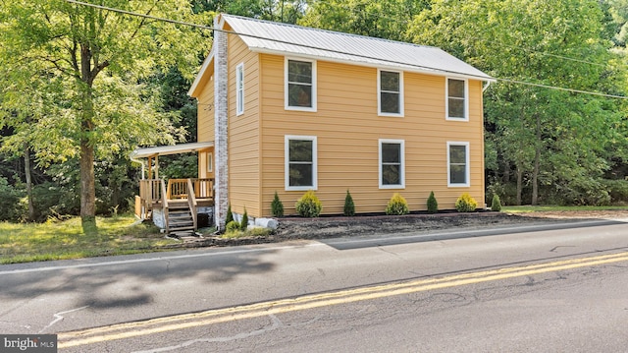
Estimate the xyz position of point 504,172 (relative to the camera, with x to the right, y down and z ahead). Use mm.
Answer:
(12306, -253, 26359)

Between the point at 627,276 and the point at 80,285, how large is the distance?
303 inches

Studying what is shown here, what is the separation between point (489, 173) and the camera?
2775 centimetres

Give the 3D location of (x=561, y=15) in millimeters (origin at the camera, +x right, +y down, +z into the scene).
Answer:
(12557, -8156, 20719)

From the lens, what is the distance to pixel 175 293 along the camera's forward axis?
202 inches

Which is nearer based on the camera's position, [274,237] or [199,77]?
[274,237]

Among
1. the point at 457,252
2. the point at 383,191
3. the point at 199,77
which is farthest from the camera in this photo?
the point at 199,77

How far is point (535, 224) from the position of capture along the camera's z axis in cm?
1247

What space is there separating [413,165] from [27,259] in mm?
12068

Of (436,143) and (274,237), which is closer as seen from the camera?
(274,237)

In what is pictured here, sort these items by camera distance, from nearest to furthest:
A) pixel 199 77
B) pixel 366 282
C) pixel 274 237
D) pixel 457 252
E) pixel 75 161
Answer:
pixel 366 282, pixel 457 252, pixel 274 237, pixel 199 77, pixel 75 161

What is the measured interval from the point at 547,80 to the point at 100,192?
2460 centimetres

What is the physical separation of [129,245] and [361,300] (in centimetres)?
707

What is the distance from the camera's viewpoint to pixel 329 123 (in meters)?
13.9

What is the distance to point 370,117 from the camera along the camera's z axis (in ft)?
48.1

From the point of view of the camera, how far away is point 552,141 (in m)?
22.4

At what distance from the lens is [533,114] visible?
69.6 feet

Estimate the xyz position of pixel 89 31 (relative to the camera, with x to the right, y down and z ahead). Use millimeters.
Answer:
(-8407, -5408, 15328)

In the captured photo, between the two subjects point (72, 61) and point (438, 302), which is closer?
point (438, 302)

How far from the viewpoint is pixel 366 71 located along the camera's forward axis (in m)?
14.6

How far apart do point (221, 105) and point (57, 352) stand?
12996 millimetres

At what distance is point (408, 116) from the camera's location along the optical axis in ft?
50.2

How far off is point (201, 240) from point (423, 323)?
23.2ft
